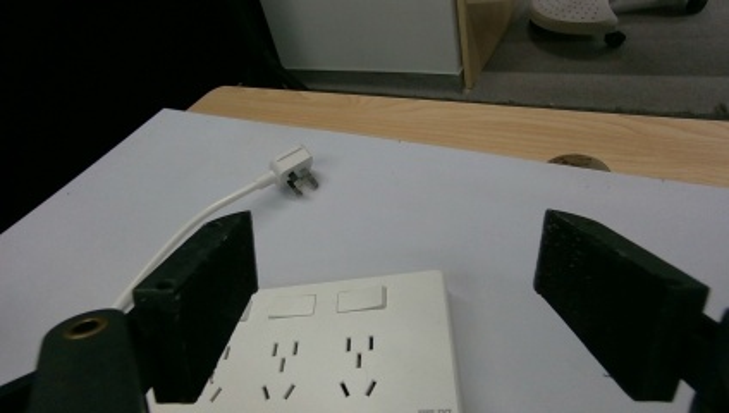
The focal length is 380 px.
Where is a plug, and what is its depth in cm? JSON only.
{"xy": [293, 162], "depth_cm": 32.2}
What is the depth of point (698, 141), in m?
0.284
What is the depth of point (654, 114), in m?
1.087
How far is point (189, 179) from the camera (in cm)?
40.9
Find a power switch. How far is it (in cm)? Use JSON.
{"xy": [368, 298], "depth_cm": 21.8}
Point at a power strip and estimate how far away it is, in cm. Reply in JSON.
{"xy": [341, 348], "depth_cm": 20.3}
